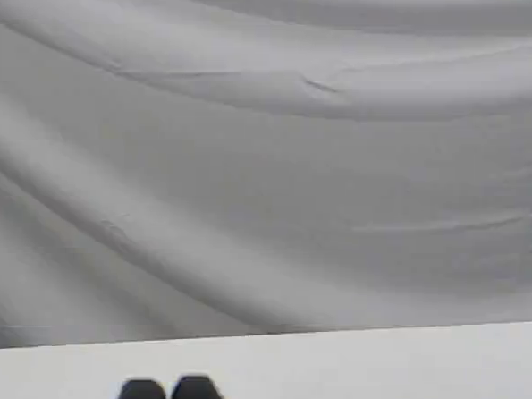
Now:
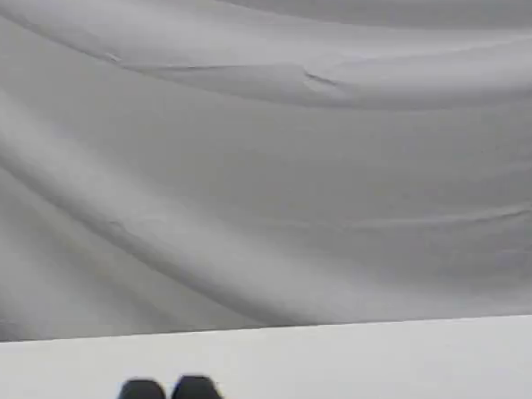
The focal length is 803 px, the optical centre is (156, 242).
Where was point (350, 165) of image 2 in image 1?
[350, 171]
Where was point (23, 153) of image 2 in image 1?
[24, 159]
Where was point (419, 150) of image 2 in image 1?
[419, 157]
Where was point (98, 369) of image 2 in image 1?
[100, 375]
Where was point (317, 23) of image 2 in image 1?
[318, 30]
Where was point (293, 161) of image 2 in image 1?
[294, 167]
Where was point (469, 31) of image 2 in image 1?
[469, 38]
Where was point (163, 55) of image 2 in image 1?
[163, 61]
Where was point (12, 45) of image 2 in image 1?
[13, 51]
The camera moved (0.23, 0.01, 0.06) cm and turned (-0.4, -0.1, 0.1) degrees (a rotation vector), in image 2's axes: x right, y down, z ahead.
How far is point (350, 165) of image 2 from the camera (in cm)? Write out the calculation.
Same point in image 1: (350, 171)
Lens distortion: small
Corrected for the turn = (350, 171) rotated by (0.4, 0.1, -0.1) degrees = (351, 165)
Parallax in x = 351 − 350 = 1 px, too small to triangulate
Estimated depth ≈ 119.6 cm
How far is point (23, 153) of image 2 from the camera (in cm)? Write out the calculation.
Same point in image 1: (24, 159)
Lens distortion: small
Corrected for the turn = (24, 159) rotated by (0.4, 0.1, -0.1) degrees = (25, 154)
Parallax in x = 25 − 23 = 2 px, too small to triangulate
Estimated depth ≈ 120.1 cm
